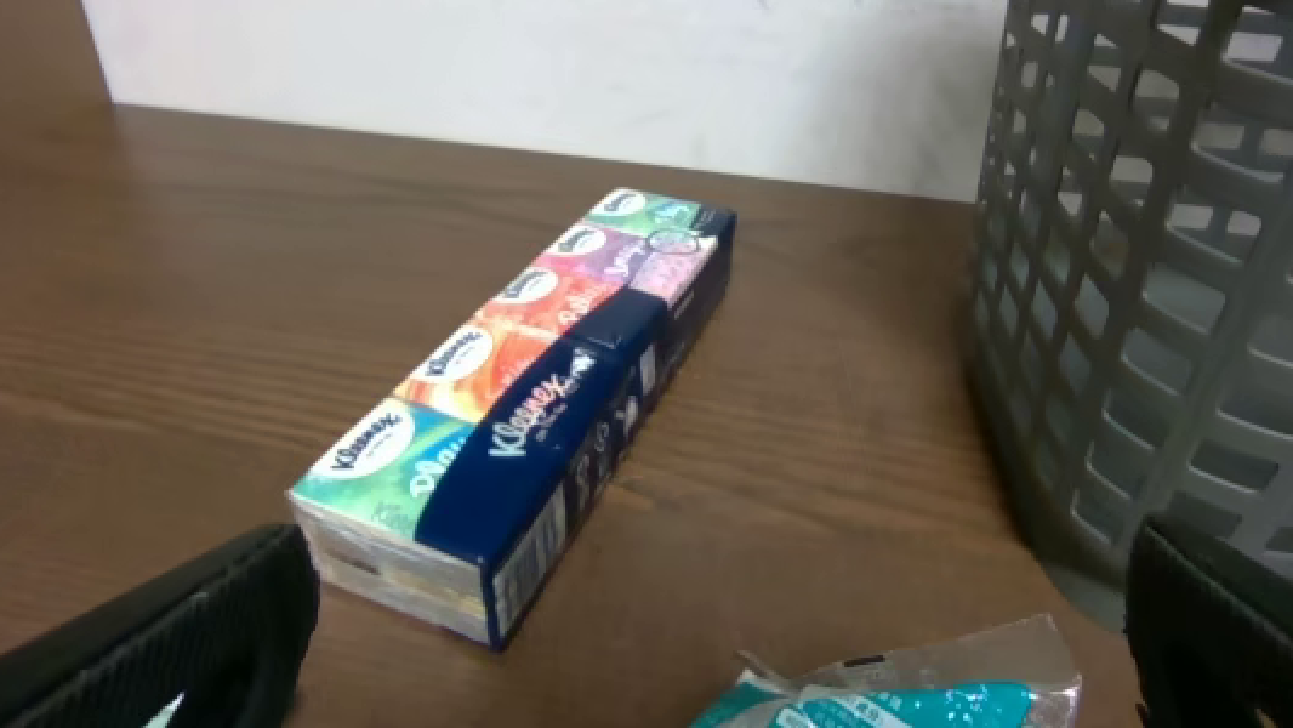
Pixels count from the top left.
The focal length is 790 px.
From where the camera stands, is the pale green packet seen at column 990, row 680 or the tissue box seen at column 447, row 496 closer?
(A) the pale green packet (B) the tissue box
(A) the pale green packet
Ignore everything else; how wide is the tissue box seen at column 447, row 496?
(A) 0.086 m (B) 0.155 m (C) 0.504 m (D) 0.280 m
(A) 0.086 m
